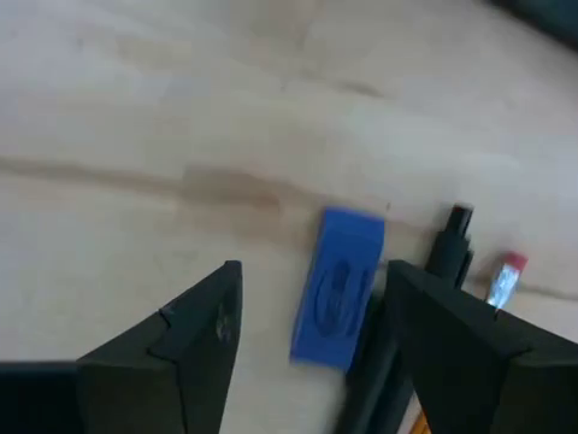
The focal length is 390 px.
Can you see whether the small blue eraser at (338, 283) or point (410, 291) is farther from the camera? The small blue eraser at (338, 283).
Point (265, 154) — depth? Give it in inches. 5.0 inches.
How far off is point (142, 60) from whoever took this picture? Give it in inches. 4.8 inches.
